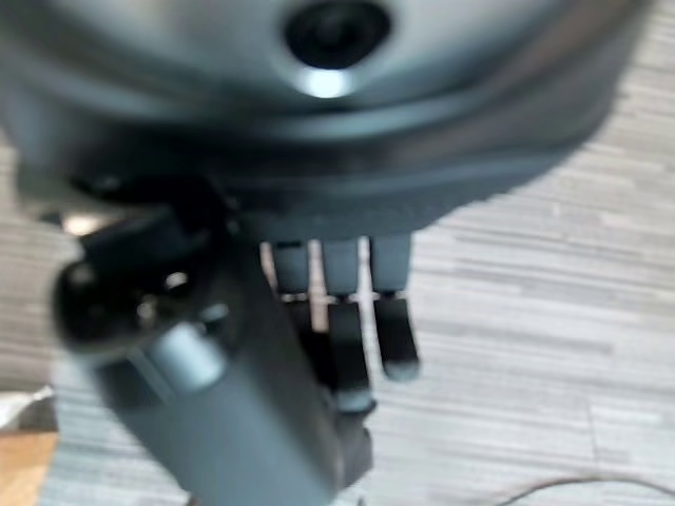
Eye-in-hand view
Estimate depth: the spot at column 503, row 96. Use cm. 4.7 cm
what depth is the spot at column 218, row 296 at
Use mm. 56 mm
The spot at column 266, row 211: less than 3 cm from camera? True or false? false
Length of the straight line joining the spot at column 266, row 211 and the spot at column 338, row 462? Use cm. 7.7 cm
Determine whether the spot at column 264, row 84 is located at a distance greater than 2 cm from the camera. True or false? true
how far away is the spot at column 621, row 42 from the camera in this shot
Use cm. 4.6 cm
